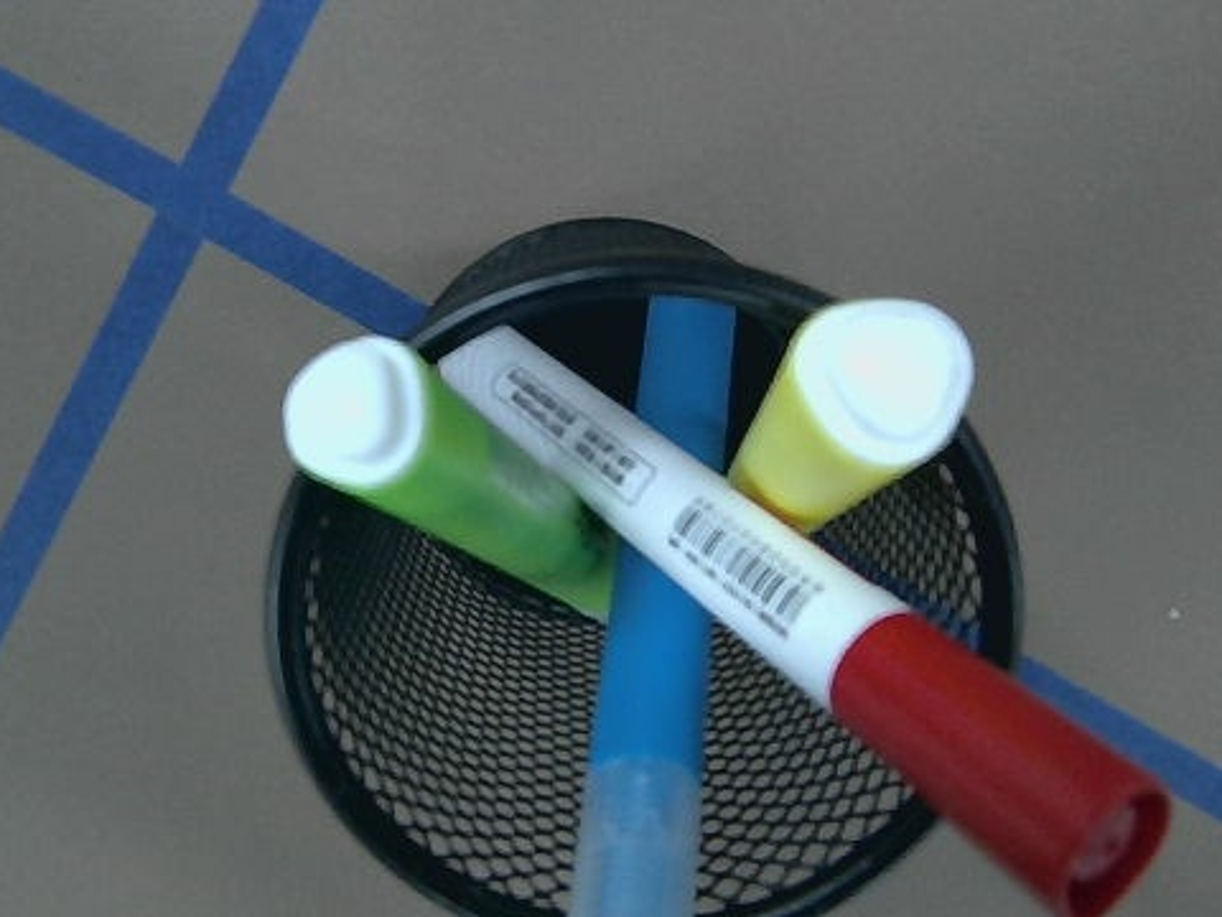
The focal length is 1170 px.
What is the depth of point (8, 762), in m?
0.251
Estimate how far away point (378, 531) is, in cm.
17.7
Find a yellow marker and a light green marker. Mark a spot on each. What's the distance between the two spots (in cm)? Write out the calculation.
Yellow marker: pixel (871, 383), depth ~ 10.2 cm
Light green marker: pixel (375, 426), depth ~ 10.9 cm
Offset across the image ~ 4.4 cm
Depth offset = 10.9 - 10.2 = 0.7 cm
Straight-line distance = sqrt(offset across the image**2 + depth offset**2) = sqrt(4.4**2 + 0.7**2) = 4.5 cm
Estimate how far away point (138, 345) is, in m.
0.228
